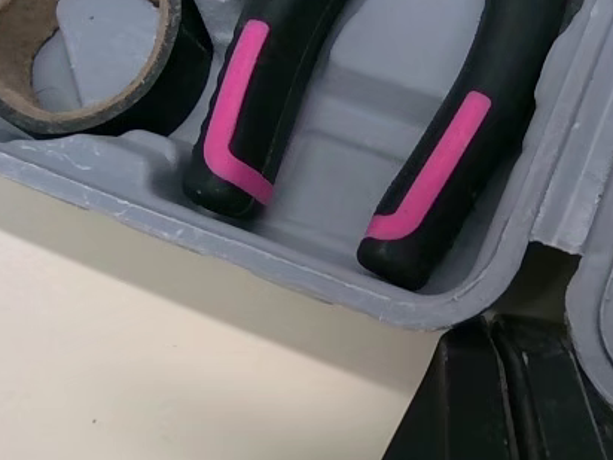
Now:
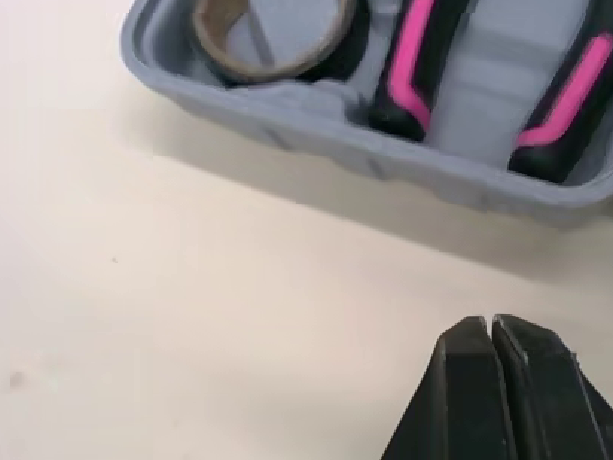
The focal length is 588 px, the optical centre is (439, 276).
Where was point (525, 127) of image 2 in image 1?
[377, 211]
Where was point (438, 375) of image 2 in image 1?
on the gripper
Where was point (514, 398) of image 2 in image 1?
on the gripper
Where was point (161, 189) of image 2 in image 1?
out of view
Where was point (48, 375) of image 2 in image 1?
out of view
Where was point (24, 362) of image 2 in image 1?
out of view
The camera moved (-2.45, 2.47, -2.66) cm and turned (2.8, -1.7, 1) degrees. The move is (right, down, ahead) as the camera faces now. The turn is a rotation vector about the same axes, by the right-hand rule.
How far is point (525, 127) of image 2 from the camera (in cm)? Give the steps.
In image 1: (377, 211)
Lens distortion: small
With the camera's turn undone = (377, 211) rotated by (-2.8, 1.7, -1) degrees = (394, 241)
Shift in x = 394 - 525 = -131 px
Pixels from centre = 394 - 439 = -45 px
Depth = (focal length * move right - pixels from centre * move ahead) / shift = (588 * (-2.45) - (-45) * (-2.66)) / (-131) = (-1440.6 - 119.7) / (-131) = -1560.3 / (-131) = 11.9 cm
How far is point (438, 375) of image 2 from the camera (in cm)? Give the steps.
In image 1: it moves with the camera, so can't triangulate
Depth by eye ≈ 7.6 cm
